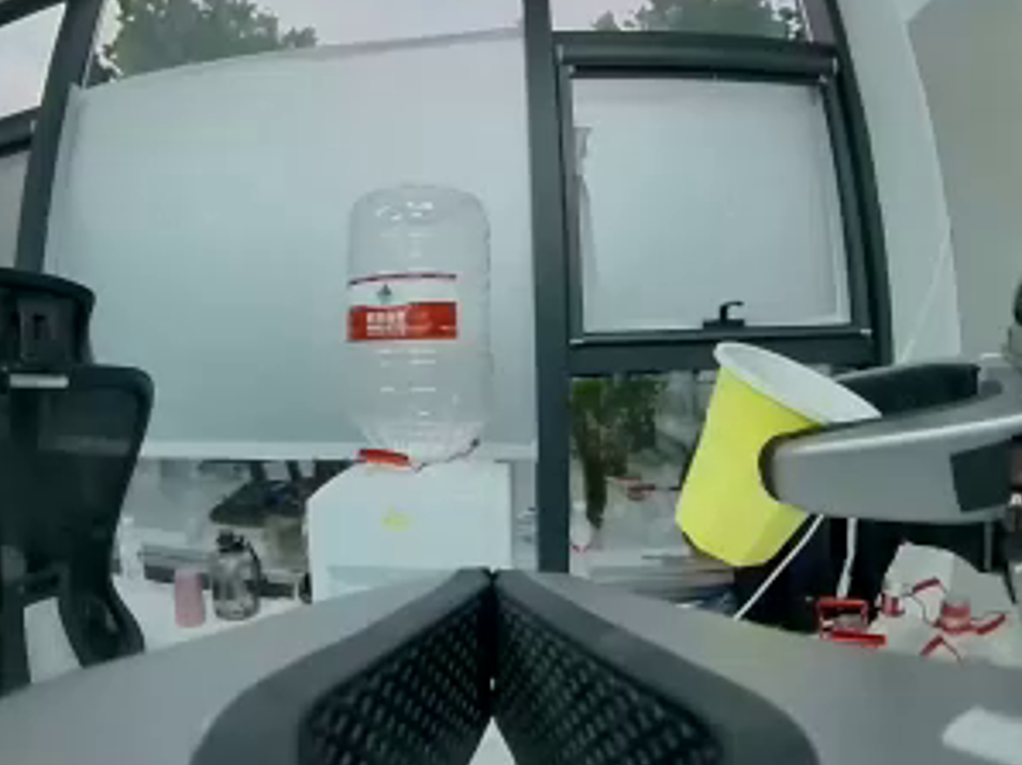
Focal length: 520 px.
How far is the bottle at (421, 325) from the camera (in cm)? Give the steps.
True size ≈ 21.0 cm
Edges: (348, 325), (485, 325)
Apparent size = 485 − 348 = 137 px
Depth = focal length × true size ÷ apparent size = 520 × 21.0 ÷ 137 = 79.7 cm
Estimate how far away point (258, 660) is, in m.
0.071
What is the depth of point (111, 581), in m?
0.792
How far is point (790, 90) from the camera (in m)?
1.282
